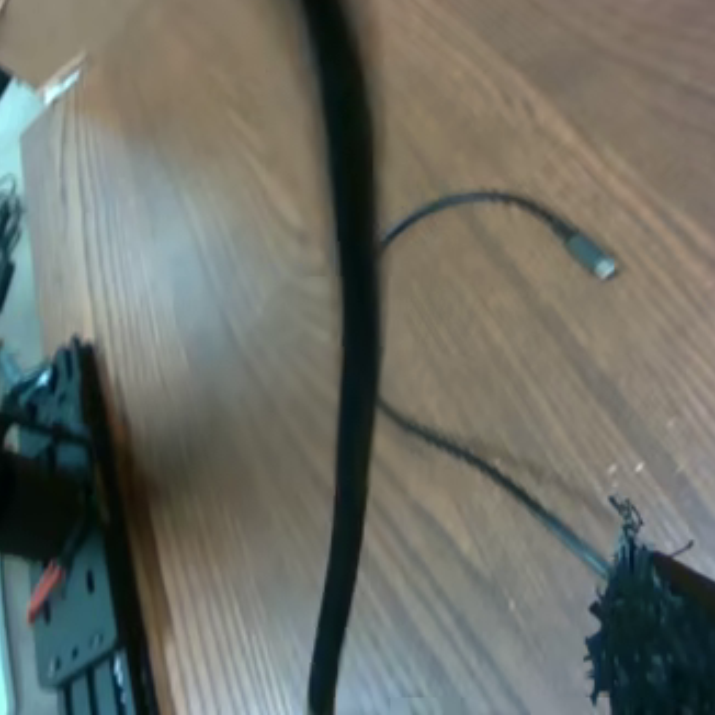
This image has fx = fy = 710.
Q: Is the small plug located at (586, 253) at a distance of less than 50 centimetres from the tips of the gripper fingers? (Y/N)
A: Y
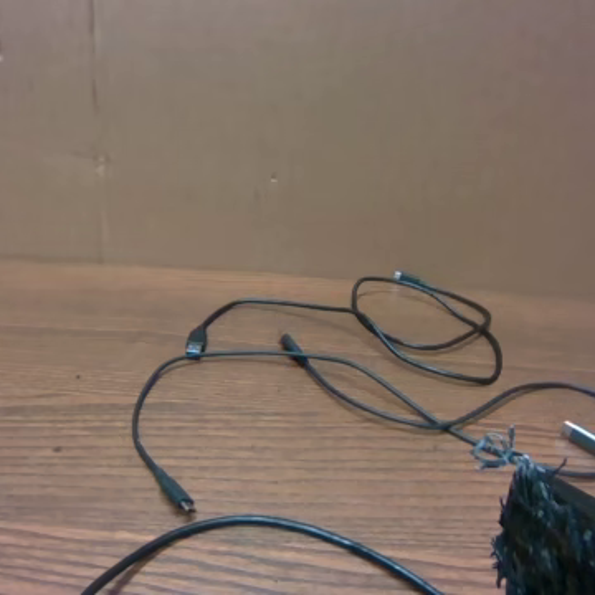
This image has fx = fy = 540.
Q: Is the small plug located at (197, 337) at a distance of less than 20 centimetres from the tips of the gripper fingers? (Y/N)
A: N
